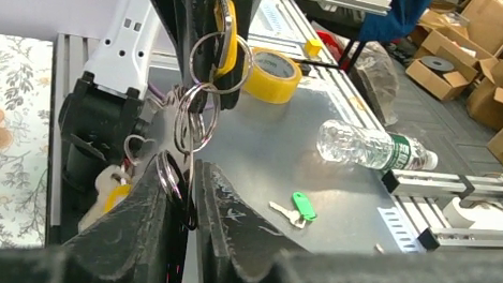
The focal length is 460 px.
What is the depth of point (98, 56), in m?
0.45
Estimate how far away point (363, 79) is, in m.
2.29
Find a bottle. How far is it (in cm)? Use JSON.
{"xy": [374, 149], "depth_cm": 71.9}
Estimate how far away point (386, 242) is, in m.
0.64
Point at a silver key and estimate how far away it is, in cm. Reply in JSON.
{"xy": [292, 213], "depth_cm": 61.7}
